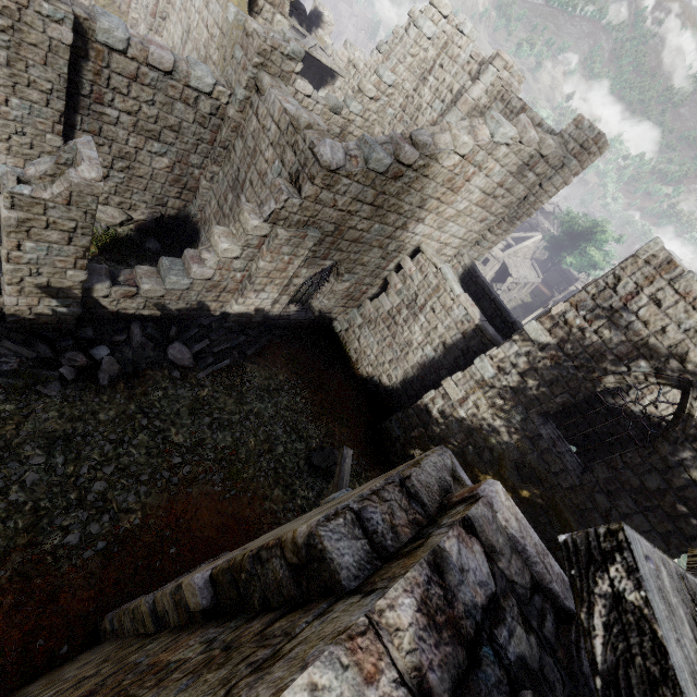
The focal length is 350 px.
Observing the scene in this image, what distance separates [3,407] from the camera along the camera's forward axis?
305 inches

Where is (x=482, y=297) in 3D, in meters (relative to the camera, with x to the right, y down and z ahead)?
(5.72, -2.15, 14.82)

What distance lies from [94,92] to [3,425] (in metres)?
8.85

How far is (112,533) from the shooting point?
24.5 ft

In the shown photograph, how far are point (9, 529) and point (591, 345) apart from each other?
13091 millimetres

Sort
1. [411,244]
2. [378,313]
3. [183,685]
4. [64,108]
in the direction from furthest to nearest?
[378,313] → [411,244] → [64,108] → [183,685]

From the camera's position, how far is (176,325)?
37.0 ft

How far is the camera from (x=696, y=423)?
7.37 m

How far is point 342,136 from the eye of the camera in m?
18.8

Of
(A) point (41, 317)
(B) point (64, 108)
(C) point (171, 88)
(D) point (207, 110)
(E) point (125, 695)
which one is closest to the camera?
(E) point (125, 695)

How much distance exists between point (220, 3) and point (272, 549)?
17.0m

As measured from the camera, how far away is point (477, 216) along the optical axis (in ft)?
44.8

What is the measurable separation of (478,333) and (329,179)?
6836 mm

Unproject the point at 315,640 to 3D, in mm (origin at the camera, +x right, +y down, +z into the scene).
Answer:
(-106, 934, 1113)

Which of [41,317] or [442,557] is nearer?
[442,557]

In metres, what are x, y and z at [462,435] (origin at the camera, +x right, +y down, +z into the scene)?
(3.60, 2.74, 11.03)

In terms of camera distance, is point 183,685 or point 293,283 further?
point 293,283

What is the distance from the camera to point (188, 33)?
13930 mm

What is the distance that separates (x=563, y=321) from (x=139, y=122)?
43.9 ft

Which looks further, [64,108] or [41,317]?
[64,108]

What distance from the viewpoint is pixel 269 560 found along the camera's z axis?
1825 mm

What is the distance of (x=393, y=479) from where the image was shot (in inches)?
77.5

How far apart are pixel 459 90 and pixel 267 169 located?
11343mm
